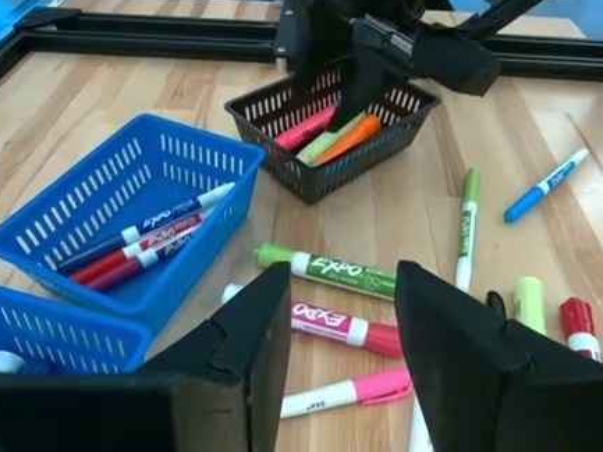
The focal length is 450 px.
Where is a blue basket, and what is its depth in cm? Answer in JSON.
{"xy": [165, 160], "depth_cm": 37.2}
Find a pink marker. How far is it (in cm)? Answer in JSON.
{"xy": [365, 334], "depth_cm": 27.4}
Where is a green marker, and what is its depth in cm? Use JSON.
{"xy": [368, 280], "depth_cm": 30.2}
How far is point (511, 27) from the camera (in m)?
0.616
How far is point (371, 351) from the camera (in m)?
0.280
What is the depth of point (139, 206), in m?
0.359
